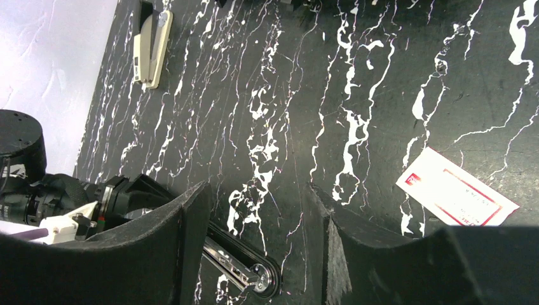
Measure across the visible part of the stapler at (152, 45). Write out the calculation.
Actual size ≈ 5.3 cm
Opposite edges: (134, 42), (165, 48)
Size in the image = √((165 - 134)² + (48 - 42)²) = 32 px
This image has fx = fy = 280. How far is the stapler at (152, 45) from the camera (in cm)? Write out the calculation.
Distance from the camera = focal length · actual size / size in the image = 280 · 5.3 / 32 = 46.4 cm
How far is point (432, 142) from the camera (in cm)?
22.5
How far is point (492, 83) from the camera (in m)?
0.21
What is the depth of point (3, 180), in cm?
24.4
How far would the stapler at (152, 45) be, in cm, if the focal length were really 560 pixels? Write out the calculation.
Distance from the camera = focal length · actual size / size in the image = 560 · 5.3 / 32 = 92.8 cm
